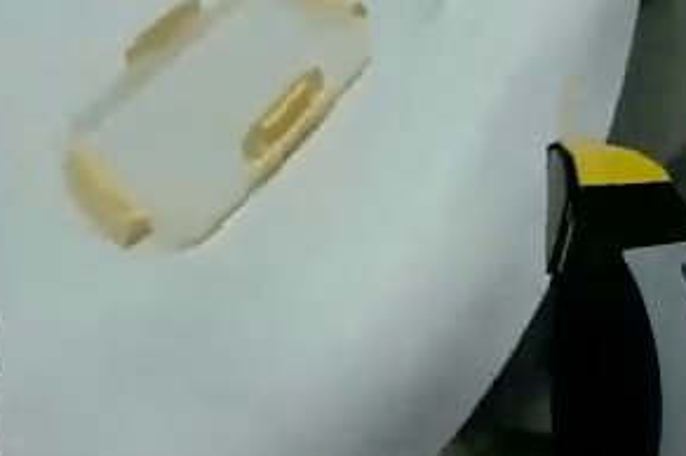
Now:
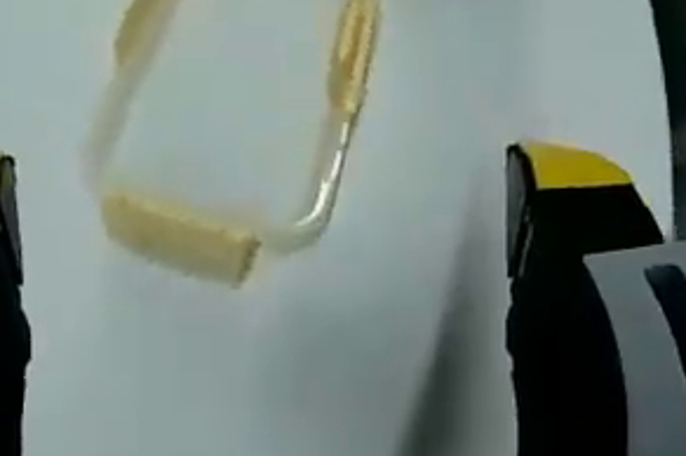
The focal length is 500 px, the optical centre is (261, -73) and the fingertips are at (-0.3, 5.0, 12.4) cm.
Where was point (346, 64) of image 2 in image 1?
[269, 132]
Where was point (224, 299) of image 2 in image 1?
[110, 253]
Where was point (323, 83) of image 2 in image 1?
[240, 140]
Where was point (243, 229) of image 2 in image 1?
[143, 210]
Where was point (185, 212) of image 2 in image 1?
[115, 184]
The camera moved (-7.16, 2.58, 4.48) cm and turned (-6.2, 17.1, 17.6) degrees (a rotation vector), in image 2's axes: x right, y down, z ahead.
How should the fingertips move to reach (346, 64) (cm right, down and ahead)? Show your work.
In image 1: (269, 132)
Lens distortion: small
Without the rotation = (269, 132) rotated by (6.2, -17.1, -17.6) degrees = (175, 86)
Shift in x = 175 - 346 = -171 px
Pixels from centre = 175 - 261 = -86 px
Depth = (focal length * move right - pixels from centre * move ahead) / shift = (500 * (-7.16) - (-86) * 4.48) / (-171) = (-3580 - (-385.28)) / (-171) = -3194.72 / (-171) = 18.7 cm
Right of the camera ~ 3.3 cm
Down from the camera ~ 5.3 cm
Offset = (right, down, depth) - fingertips = (3.3, 5.3, 18.7) - (-0.3, 5.0, 12.4) = (3.6, 0.3, 6.3) cm
Between the fingers? no
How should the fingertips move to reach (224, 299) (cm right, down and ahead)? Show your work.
In image 1: (110, 253)
Lens distortion: large, but it has little effect on this depth
Without the rotation = (110, 253) rotated by (6.2, -17.1, -17.6) degrees = (56, 265)
Shift in x = 56 - 224 = -168 px
Pixels from centre = 56 - 261 = -205 px
Depth = (focal length * move right - pixels from centre * move ahead) / shift = (500 * (-7.16) - (-205) * 4.48) / (-168) = (-3580 - (-918.4)) / (-168) = -2661.6 / (-168) = 15.8 cm
Right of the camera ~ -1.5 cm
Down from the camera ~ 14.8 cm
Offset = (right, down, depth) - fingertips = (-1.5, 14.8, 15.8) - (-0.3, 5.0, 12.4) = (-1.2, 9.8, 3.4) cm
Between the fingers? no
